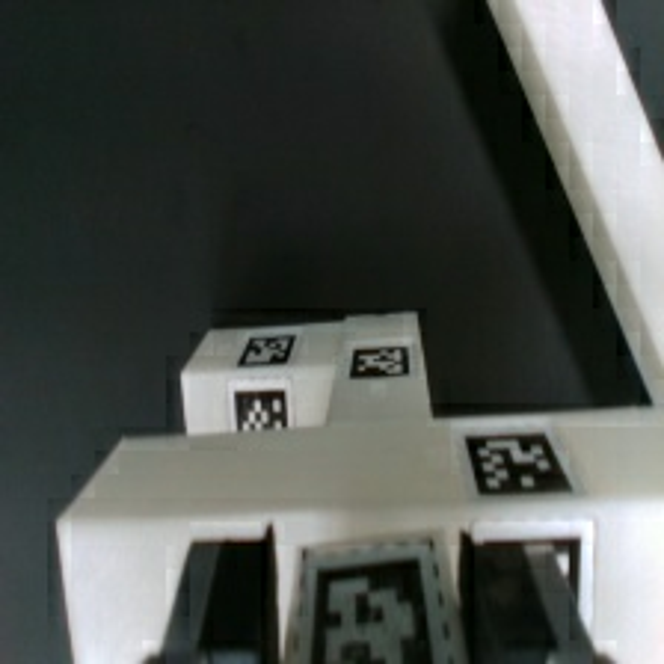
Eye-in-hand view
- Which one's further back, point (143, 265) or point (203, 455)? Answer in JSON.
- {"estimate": "point (143, 265)"}
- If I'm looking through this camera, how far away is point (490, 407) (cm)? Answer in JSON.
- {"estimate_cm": 19.7}
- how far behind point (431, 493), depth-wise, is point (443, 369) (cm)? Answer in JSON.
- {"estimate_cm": 9.4}
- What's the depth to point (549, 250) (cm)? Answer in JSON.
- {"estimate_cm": 18.6}
